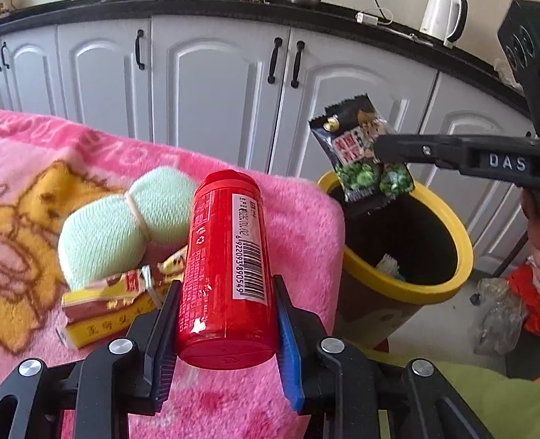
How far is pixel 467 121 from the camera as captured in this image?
690 millimetres

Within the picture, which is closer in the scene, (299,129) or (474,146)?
(474,146)

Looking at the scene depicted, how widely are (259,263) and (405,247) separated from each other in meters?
0.516

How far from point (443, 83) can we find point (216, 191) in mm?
783

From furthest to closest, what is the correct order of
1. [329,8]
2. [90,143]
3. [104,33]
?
[329,8]
[104,33]
[90,143]

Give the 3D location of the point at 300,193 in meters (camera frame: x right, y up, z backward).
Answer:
(0.034, 0.029, -0.336)

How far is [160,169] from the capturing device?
0.251 metres

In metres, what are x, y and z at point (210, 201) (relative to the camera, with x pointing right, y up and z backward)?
(-0.026, 0.008, -0.133)

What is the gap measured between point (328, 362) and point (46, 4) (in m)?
1.653

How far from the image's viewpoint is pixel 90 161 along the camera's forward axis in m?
0.324

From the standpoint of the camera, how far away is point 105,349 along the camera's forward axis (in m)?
0.069

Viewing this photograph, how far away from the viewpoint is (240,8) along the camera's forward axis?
622mm

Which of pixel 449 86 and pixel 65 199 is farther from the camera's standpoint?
pixel 449 86

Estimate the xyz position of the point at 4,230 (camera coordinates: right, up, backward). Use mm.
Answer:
(-258, -12, -215)

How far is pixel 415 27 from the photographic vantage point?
0.987 m

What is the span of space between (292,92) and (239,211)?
2.377 feet

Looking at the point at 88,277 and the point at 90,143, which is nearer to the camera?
the point at 88,277

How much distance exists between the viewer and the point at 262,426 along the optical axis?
0.154m

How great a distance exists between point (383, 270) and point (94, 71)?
1012 millimetres

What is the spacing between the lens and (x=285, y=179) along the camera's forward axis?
1.169 feet

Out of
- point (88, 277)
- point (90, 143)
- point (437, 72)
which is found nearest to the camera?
point (88, 277)

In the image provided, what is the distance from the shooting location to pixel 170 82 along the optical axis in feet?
2.633

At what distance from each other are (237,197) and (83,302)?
0.125 meters
